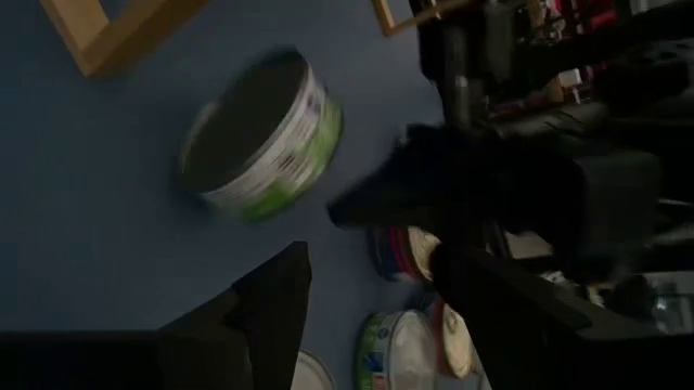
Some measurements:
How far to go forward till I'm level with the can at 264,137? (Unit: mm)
55
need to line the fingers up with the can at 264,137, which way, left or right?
left
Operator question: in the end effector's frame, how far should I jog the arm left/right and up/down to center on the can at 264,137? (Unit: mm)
left 47, up 28
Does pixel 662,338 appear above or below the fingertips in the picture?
below
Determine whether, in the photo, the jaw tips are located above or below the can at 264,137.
below
